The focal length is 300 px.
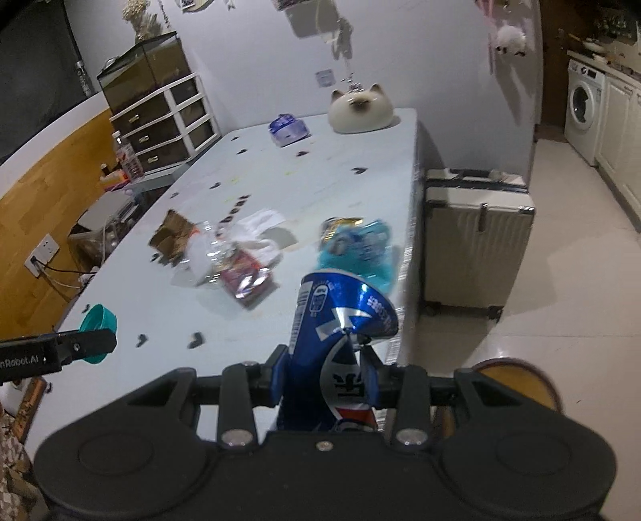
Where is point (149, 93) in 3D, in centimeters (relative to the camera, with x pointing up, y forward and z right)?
(62.0, 72.2, -59.7)

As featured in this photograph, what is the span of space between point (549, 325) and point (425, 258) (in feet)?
2.091

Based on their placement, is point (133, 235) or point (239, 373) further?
point (133, 235)

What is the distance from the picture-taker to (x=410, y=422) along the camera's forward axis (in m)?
0.062

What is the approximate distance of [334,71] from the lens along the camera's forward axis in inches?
30.19

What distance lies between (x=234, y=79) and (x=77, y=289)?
40.76 inches

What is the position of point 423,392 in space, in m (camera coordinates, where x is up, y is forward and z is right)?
(-0.032, 0.076, 0.027)

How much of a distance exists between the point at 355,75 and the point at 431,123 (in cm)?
28.1

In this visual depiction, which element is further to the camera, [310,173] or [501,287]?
[501,287]

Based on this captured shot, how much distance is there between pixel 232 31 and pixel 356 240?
0.912 metres

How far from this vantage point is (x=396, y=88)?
0.759 m

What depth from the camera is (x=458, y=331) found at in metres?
1.080

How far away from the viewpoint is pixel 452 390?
0.269ft

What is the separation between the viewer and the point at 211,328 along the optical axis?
1.262 ft

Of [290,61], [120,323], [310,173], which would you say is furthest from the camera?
[290,61]

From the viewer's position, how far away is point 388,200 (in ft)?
1.595

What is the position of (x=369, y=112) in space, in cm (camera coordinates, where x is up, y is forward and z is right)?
(41.6, 66.4, 10.5)

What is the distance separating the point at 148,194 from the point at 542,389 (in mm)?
1309

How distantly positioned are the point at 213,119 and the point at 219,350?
38.82 inches

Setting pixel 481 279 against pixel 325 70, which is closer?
pixel 325 70

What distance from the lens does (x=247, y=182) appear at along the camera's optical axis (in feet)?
2.160

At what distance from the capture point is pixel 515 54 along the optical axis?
0.522m

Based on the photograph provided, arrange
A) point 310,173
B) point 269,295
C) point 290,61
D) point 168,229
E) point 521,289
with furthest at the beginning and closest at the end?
point 521,289, point 290,61, point 310,173, point 168,229, point 269,295
